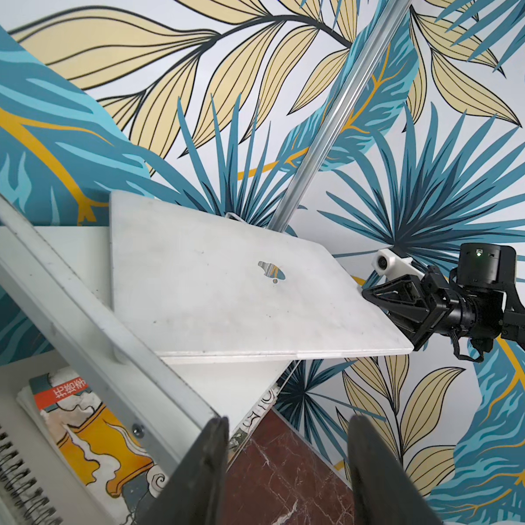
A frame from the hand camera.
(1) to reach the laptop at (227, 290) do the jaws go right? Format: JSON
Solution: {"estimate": false}
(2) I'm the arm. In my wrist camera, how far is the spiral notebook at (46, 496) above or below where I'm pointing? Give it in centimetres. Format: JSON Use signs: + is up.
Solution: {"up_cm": -15.1}
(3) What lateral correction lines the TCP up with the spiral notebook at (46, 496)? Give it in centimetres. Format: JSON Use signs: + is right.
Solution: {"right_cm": -17.4}
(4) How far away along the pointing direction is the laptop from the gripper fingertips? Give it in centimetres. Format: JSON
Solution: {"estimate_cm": 15.3}
